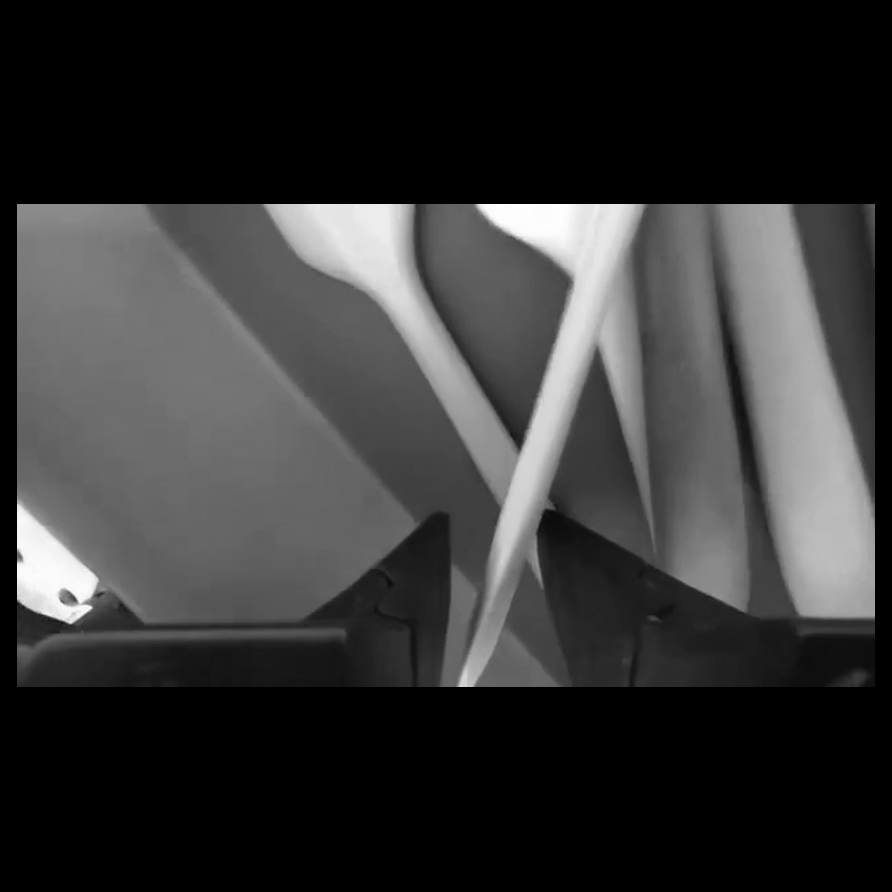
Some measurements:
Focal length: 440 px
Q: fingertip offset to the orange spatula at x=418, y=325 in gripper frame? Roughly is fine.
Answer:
left 18 mm, up 47 mm and forward 18 mm
